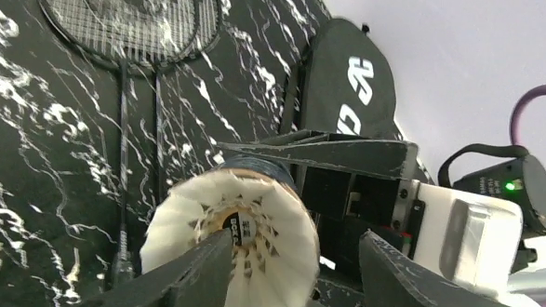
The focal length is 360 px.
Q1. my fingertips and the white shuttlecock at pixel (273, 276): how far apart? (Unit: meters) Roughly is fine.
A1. ~0.02 m

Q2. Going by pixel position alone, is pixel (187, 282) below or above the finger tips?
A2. below

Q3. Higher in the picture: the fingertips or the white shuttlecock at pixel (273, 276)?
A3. the fingertips

